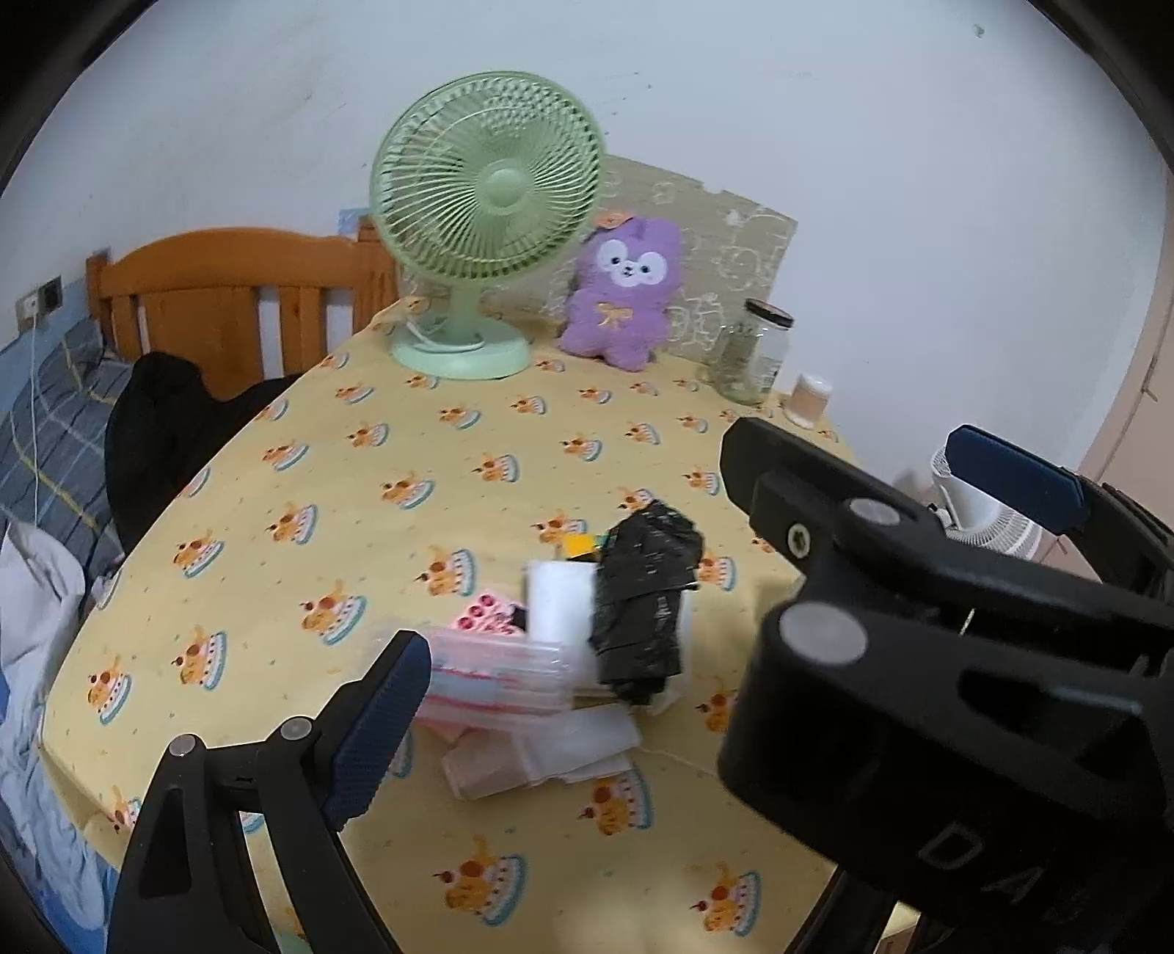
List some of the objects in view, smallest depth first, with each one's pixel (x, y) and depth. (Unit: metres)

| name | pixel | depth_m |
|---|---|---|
| black plastic wrapped package | [646, 561] | 0.212 |
| green fan | [485, 178] | 0.286 |
| purple plush toy | [627, 274] | 0.515 |
| glass jar | [745, 362] | 0.563 |

